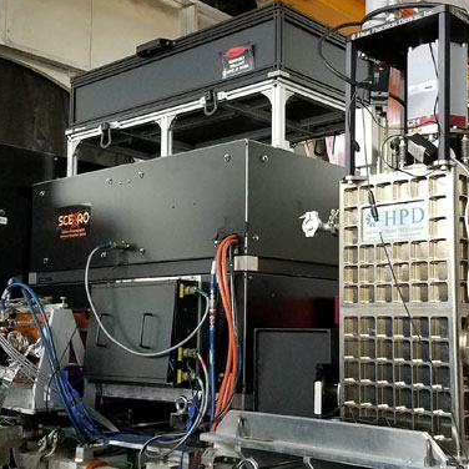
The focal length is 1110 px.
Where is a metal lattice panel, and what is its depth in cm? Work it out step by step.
Location: (433, 299)
Endpoints: (410, 175), (428, 432)
Span in pixels = √((428 - 410)² + (432 - 175)²) = 258 px
Actual span ≈ 58.8 cm
Depth = focal length × actual span / span in pixels = 1110 × 58.8 / 258 = 253.0 cm
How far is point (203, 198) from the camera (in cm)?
319.3
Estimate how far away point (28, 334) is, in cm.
339.0
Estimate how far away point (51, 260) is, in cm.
378.0
